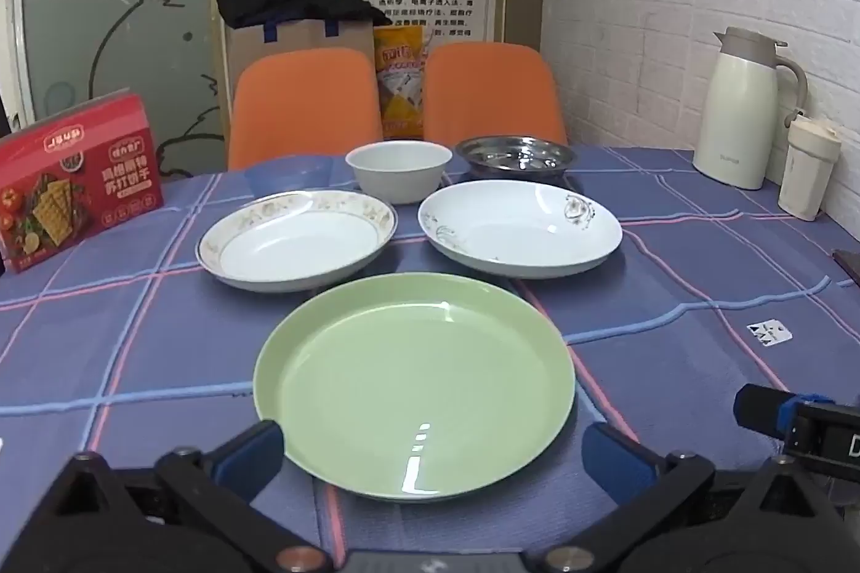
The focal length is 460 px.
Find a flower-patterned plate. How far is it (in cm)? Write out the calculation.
Pixel: (510, 228)
Endpoints: (419, 219), (620, 239)
Size in the image = √((620 − 419)² + (239 − 219)²) = 202 px
Real size ≈ 17.2 cm
Distance from the camera = focal length × real size ÷ size in the image = 460 × 17.2 ÷ 202 = 39.2 cm
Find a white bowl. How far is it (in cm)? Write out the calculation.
Pixel: (401, 172)
Endpoints: (353, 172), (443, 172)
Size in the image = 443 − 353 = 90 px
Real size ≈ 9.1 cm
Distance from the camera = focal length × real size ÷ size in the image = 460 × 9.1 ÷ 90 = 46.5 cm
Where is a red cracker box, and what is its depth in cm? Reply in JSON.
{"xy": [79, 172], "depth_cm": 39.2}
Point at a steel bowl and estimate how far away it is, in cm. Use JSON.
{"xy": [534, 150], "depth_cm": 53.3}
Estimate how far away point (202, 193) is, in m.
0.520
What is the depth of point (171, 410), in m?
0.234
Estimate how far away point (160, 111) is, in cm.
124.6
